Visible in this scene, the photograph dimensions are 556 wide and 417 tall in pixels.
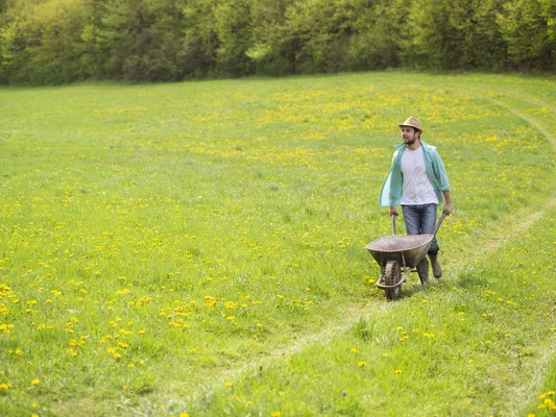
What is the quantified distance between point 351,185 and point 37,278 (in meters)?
12.7

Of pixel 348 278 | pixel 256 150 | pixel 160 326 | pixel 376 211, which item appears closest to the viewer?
pixel 160 326

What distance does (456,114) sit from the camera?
1418 inches

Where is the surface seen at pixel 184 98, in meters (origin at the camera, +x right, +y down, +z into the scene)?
(-8.06, -9.45, 51.38)

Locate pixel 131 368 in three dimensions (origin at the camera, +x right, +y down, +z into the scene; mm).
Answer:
(-1567, 1718, 6427)

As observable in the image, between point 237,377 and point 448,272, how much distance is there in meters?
6.49

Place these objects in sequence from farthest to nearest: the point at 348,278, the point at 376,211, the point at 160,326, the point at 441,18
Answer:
the point at 441,18 → the point at 376,211 → the point at 348,278 → the point at 160,326

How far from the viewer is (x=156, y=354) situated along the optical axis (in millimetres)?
6863

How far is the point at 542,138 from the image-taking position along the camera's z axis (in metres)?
29.0

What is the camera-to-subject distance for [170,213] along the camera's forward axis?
1480cm

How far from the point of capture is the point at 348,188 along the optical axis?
19654 millimetres

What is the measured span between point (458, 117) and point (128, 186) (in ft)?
76.0

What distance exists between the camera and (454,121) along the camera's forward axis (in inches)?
1353

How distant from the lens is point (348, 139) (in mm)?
31300

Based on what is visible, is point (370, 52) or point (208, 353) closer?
point (208, 353)

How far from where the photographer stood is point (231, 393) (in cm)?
582

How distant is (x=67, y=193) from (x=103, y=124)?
24340 millimetres

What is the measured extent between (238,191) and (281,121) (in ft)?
65.0

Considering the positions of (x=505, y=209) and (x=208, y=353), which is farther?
(x=505, y=209)

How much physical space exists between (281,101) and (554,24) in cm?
2052

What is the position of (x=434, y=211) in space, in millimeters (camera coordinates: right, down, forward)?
(2676, 44, 10198)

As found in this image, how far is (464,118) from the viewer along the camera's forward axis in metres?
34.9

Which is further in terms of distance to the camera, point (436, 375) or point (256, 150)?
point (256, 150)
